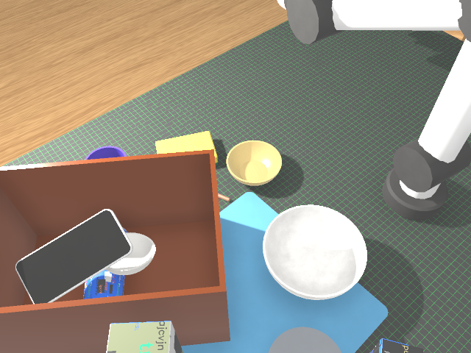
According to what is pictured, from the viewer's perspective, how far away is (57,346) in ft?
1.769

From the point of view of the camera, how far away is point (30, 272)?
0.552m

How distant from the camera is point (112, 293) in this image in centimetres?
57.9

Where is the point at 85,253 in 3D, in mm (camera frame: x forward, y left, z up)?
(557, 195, -100)

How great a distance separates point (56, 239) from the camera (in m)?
0.560

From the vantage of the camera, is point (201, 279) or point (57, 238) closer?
point (57, 238)

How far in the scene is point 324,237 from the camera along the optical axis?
669mm

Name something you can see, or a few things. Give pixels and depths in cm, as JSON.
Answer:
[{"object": "bowl", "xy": [314, 251], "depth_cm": 66.4}]

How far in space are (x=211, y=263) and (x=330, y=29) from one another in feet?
1.241

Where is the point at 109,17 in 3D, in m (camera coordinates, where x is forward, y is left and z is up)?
(2.185, 0.641, 0.809)

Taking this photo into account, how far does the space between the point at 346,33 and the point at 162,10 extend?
1.452m

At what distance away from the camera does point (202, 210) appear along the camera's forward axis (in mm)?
677

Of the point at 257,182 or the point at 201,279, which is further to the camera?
the point at 257,182

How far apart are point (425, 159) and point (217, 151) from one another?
0.357m

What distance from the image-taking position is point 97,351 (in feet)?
1.863

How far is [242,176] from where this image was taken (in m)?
0.757

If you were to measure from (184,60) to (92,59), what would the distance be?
1.391 ft
